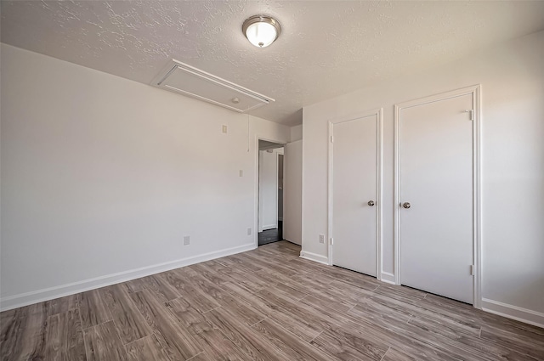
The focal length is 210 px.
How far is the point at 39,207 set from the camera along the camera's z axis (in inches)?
86.6

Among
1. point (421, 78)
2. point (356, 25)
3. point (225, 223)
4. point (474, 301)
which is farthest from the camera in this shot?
point (225, 223)

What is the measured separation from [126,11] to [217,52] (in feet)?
2.51

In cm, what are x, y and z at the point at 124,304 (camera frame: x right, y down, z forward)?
(-150, 126, 217)

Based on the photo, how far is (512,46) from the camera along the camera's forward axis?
6.54ft

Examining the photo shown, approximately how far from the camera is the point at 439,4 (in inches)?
62.6

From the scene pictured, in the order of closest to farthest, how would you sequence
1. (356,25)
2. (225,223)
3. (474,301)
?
(356,25), (474,301), (225,223)

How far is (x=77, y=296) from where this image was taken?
2320 mm

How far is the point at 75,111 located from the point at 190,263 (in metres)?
2.41

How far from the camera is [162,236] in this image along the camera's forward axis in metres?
3.01

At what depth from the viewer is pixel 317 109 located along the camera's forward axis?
11.4 feet

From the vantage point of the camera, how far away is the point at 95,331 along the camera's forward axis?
1.77m

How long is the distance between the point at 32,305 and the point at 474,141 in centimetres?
472

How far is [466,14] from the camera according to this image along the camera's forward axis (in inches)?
66.1

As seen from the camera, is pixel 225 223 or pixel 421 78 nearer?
pixel 421 78

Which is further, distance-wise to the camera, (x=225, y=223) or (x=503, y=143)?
(x=225, y=223)

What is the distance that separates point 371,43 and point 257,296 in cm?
281

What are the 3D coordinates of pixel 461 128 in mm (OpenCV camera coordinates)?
(1981, -543, 2234)

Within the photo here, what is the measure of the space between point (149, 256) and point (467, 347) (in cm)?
338

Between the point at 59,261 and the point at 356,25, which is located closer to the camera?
the point at 356,25

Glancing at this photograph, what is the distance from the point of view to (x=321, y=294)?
7.81 feet

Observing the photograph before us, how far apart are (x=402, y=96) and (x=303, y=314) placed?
2722 mm

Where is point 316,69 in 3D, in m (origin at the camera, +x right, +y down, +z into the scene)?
(0.52, -1.29, 2.47)
